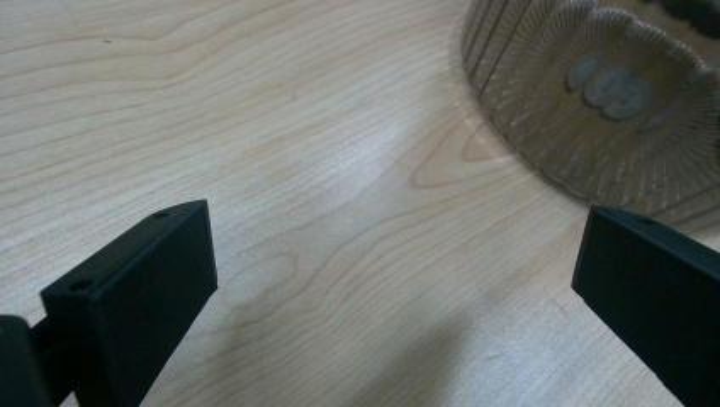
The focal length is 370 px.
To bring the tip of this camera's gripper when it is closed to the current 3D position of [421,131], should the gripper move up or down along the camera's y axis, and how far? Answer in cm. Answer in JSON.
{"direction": "up", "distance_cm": 3.7}

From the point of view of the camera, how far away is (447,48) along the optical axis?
186 millimetres

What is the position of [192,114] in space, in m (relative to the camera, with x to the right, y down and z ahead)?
(-0.064, -0.034, 0.141)

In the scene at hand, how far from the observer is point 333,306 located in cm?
11.4

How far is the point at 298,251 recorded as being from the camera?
0.121 meters

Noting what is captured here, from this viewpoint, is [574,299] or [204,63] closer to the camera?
[574,299]

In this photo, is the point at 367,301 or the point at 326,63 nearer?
the point at 367,301

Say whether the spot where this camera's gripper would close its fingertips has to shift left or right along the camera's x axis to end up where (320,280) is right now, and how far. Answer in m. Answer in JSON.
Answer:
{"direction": "left", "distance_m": 0.023}

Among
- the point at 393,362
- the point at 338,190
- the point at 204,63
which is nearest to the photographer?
the point at 393,362

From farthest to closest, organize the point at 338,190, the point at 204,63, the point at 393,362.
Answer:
the point at 204,63 > the point at 338,190 > the point at 393,362

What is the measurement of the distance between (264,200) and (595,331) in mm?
121

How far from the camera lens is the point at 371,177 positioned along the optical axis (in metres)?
0.139

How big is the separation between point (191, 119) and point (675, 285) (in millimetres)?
149

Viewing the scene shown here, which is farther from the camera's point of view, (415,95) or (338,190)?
(415,95)

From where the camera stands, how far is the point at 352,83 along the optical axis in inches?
6.38

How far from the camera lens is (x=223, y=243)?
0.118 m

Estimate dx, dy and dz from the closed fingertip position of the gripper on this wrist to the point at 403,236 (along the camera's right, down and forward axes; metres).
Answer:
(0.005, 0.005, 0.017)

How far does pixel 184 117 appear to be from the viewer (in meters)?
0.139

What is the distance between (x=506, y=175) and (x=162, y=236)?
0.423ft

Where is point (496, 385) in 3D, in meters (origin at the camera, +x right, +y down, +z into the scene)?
(0.042, 0.055, 0.110)

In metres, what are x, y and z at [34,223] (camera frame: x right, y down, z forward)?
(-0.099, 0.006, 0.112)

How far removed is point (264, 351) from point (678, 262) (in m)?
0.098

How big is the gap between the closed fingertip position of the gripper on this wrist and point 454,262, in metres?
0.031

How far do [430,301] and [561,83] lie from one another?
0.088 meters

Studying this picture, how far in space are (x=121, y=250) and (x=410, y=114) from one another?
12.4cm

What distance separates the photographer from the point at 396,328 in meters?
0.114

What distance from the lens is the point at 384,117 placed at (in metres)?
0.155
